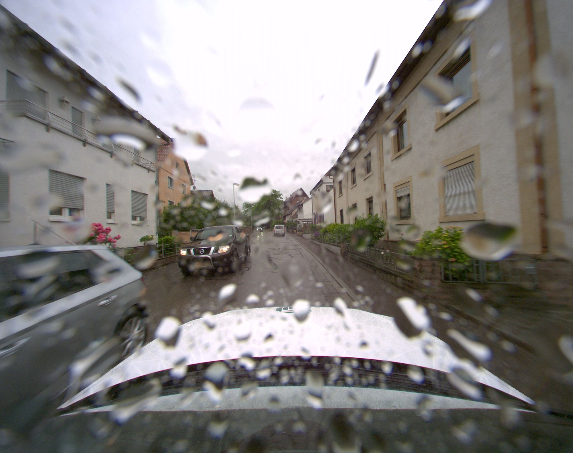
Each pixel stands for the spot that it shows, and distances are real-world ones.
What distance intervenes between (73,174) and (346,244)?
33.3 feet

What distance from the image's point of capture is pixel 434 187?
6.38 metres

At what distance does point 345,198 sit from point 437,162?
1044 cm

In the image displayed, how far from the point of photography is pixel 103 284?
230 cm

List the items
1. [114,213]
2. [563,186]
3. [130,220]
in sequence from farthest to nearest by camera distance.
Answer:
[130,220]
[114,213]
[563,186]

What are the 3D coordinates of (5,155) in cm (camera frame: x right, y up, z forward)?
(-759, 184, 572)

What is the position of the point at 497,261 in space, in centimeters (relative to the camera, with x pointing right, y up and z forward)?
(432, -75, 448)

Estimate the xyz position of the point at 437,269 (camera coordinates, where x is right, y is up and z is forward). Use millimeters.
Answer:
(2686, -802, 3930)

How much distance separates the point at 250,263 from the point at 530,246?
8.06m

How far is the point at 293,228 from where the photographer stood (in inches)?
1830

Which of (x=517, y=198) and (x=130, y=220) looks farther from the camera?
(x=130, y=220)

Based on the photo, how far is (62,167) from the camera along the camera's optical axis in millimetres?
6556

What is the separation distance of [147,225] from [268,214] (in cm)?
6814

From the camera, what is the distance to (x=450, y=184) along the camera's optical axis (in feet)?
19.0

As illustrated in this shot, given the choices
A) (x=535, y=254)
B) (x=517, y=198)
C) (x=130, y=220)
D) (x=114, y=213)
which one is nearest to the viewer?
(x=535, y=254)

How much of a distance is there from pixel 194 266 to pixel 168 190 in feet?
71.2

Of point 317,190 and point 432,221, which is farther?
point 317,190

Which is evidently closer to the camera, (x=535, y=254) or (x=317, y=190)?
(x=535, y=254)

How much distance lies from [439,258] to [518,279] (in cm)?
160

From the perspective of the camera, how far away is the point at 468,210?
5.25 meters

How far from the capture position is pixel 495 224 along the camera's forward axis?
15.0 ft

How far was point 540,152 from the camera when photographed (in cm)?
367

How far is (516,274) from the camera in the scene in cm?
407
